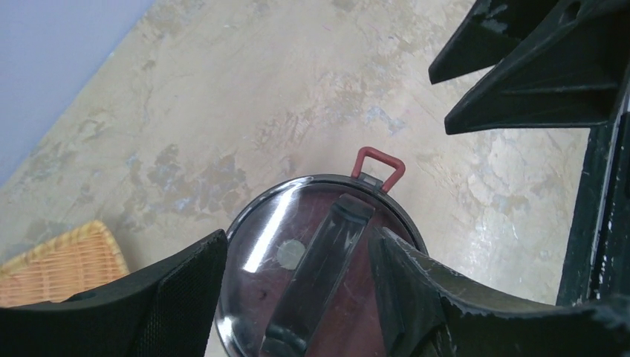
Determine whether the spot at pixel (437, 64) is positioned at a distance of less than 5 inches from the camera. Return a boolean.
false

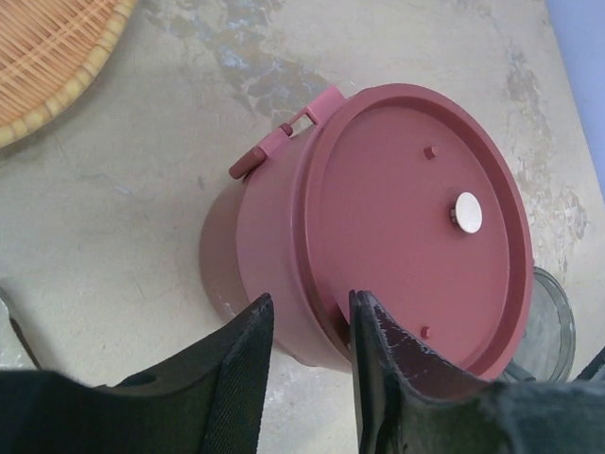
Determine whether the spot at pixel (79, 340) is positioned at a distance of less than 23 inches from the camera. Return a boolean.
true

